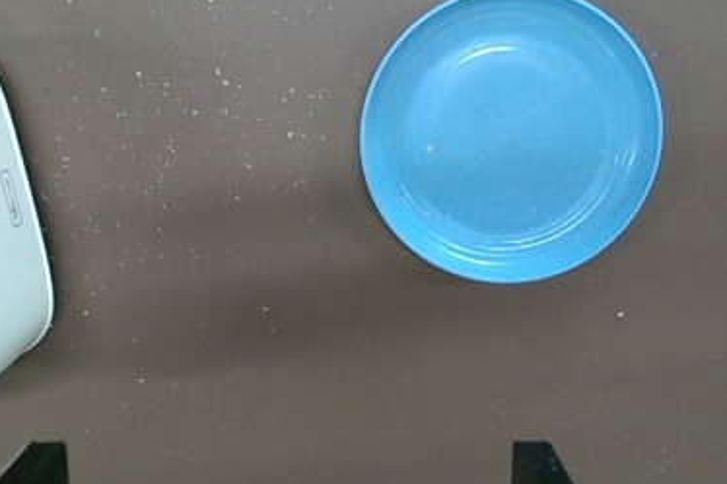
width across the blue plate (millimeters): 197
